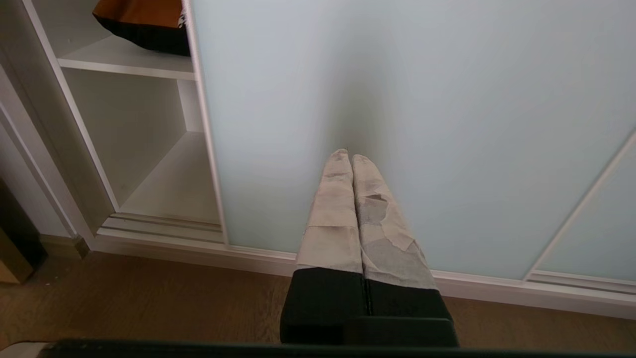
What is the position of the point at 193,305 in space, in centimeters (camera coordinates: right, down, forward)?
(-34.0, 33.0, 85.2)

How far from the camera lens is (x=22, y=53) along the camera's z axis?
0.658 metres

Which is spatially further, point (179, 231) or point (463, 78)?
point (179, 231)

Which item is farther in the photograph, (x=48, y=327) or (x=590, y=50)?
(x=48, y=327)

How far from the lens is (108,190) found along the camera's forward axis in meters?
0.959

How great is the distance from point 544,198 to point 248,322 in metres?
0.770

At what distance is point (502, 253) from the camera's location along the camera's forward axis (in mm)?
842

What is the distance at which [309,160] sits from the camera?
0.705 metres

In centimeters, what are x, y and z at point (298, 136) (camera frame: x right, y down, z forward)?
(-4.5, -9.4, 66.9)

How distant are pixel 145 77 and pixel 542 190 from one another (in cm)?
115.7

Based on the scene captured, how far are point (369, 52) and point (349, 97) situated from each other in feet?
0.289

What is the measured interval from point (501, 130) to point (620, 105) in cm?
19.9

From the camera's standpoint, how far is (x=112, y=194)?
0.971m

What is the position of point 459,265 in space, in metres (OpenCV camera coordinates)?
(0.386, 0.230, 0.882)

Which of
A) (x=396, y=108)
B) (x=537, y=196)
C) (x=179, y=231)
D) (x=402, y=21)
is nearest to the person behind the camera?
(x=402, y=21)

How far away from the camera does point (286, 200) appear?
789 mm

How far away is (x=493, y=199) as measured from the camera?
0.727 metres

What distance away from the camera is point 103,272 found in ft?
3.015

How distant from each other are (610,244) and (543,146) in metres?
0.399

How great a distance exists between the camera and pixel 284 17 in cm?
53.1

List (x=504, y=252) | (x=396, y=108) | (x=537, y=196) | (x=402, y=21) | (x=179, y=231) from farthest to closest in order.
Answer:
(x=179, y=231), (x=504, y=252), (x=537, y=196), (x=396, y=108), (x=402, y=21)

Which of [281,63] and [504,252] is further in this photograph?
[504,252]

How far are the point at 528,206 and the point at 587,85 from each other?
11.41 inches
